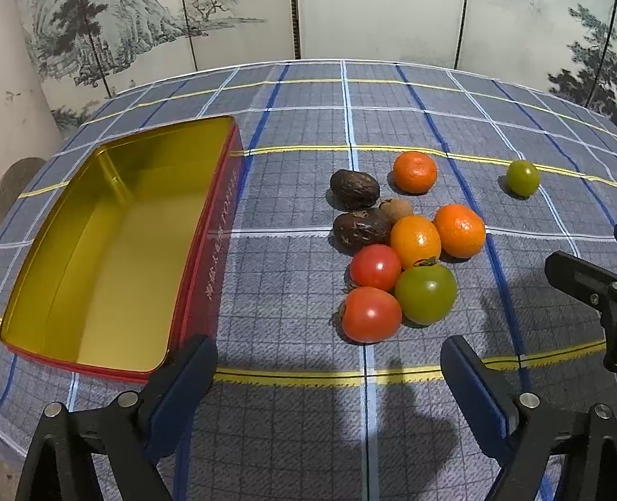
1. Report the point-to-point distance between point x=312, y=367 and point x=364, y=114. (in inches) A rough figure will do.
It comes to 12 inches.
2. Could you estimate how far point x=420, y=315 is from the camera? (in inches) A rough figure will do.
It's roughly 6 inches from the lens.
3. Camera distance of point x=175, y=87? (in inches) A rough figure will do.
Maybe 19 inches.
4. Depth check: is point x=364, y=114 in front of point x=243, y=182 from the camera's point of view?
No
5. What is the distance between point x=420, y=315 and point x=550, y=169, measured point to point? (in inches) A rough figure will do.
Approximately 11 inches.
